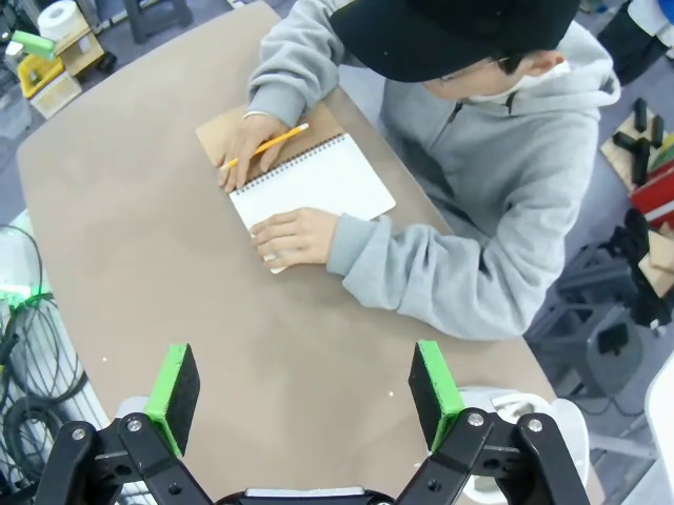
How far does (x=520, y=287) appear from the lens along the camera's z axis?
453 mm

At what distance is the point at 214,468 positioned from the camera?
1.533 feet

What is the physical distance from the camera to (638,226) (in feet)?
3.518

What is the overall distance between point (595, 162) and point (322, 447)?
1.949m

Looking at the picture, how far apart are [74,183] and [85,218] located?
78mm

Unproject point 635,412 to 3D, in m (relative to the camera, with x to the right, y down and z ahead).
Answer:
(1.521, 0.782, 1.414)

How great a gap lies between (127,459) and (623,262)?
150.1 cm

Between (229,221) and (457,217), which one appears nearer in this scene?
(229,221)

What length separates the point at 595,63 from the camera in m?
0.376

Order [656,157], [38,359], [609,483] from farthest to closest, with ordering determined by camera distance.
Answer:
[656,157] → [609,483] → [38,359]

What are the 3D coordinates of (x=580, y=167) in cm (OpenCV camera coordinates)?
(31.4, -11.9, 41.6)

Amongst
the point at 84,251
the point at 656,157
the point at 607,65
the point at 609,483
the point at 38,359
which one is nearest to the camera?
the point at 607,65

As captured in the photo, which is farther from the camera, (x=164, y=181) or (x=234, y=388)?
(x=164, y=181)

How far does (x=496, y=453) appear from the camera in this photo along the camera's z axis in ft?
0.304

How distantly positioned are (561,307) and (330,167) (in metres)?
1.285

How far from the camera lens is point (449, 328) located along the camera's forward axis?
0.483 m

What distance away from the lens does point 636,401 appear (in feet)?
4.681

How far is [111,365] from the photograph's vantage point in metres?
0.488

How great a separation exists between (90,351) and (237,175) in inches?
13.94

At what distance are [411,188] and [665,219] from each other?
5.456 ft

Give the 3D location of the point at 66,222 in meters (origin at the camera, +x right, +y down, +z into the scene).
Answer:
(-0.456, -0.063, 0.531)

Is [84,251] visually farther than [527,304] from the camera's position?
Yes

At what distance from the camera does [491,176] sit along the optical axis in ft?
1.781
